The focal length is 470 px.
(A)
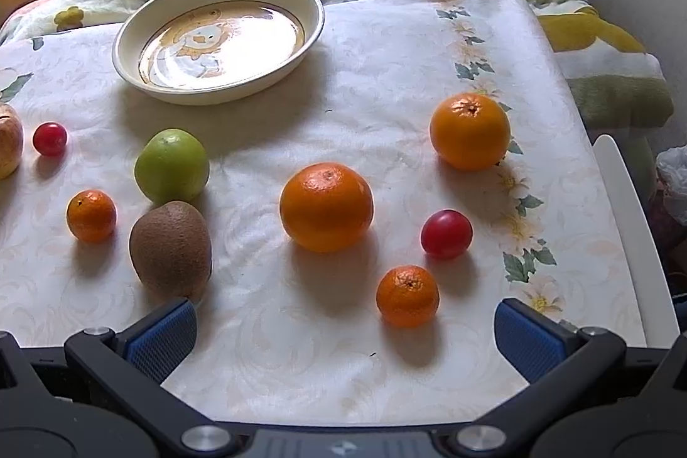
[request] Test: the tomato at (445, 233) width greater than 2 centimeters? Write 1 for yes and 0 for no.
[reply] 1
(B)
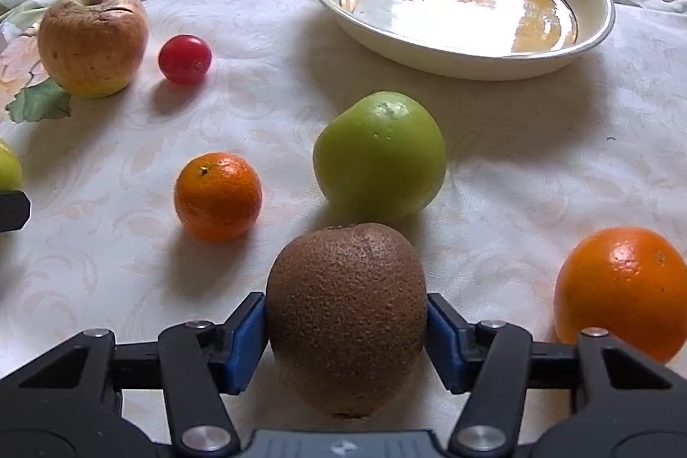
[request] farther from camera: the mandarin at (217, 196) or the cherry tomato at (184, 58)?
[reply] cherry tomato
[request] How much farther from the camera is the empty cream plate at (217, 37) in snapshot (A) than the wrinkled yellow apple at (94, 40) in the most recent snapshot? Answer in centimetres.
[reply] 20.8
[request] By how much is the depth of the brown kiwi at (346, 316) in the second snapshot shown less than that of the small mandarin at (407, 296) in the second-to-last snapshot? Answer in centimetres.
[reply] 13.5
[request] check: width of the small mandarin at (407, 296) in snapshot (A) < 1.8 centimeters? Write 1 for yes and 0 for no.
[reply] 0
